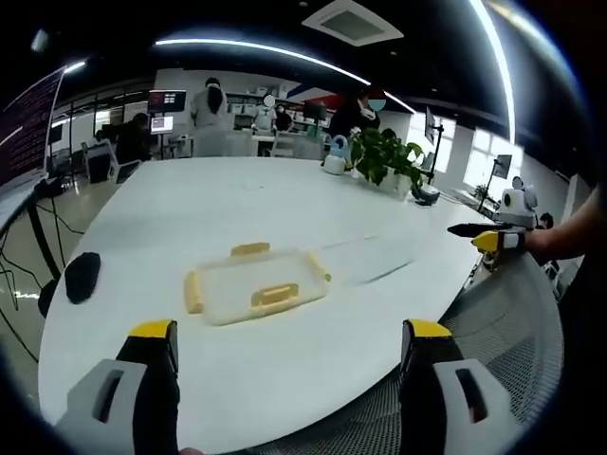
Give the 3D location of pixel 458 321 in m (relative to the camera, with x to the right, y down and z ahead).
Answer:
(0.285, 0.165, 0.242)

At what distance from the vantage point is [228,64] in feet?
11.812

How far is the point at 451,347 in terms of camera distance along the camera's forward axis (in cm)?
6.0

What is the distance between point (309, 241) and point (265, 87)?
5817 millimetres

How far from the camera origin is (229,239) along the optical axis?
0.349m

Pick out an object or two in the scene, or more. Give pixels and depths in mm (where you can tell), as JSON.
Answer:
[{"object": "dark computer mouse", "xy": [82, 274]}, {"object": "clear plastic food container", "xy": [255, 284]}, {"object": "potted plant", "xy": [387, 161], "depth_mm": 767}, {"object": "pale blue bottle", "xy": [338, 156], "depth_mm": 993}, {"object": "white table", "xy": [190, 204], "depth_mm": 452}]

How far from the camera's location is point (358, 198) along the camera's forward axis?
0.707 meters

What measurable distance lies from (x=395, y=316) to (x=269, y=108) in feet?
15.969

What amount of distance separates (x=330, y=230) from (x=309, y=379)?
1.070ft

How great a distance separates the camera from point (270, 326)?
20.9 cm

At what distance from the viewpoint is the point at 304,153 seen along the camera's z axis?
109.33 inches

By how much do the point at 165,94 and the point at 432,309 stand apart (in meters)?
3.464

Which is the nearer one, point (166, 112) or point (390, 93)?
point (166, 112)

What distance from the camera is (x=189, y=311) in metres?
0.199

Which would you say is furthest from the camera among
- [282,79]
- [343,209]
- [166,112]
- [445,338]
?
[282,79]

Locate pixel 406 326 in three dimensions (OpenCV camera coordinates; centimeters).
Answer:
(6.1, 5.5, 9.1)

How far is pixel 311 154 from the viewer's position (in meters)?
2.817

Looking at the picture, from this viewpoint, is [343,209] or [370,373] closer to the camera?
[370,373]
